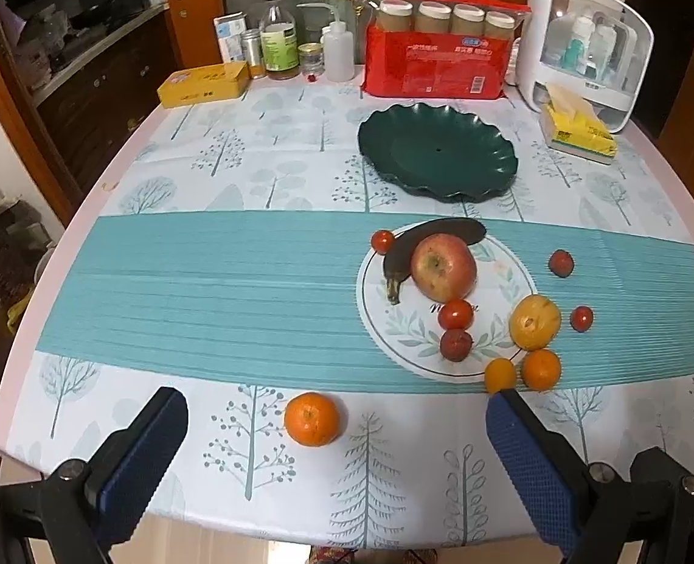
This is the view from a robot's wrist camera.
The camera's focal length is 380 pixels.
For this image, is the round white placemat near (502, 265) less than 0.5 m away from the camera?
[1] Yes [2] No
1
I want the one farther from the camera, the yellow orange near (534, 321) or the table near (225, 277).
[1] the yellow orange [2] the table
2
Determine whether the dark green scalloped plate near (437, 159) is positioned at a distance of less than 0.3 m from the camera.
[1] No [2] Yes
1
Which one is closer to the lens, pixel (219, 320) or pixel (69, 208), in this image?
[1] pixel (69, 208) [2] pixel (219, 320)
2
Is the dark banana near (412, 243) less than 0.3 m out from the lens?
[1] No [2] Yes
1
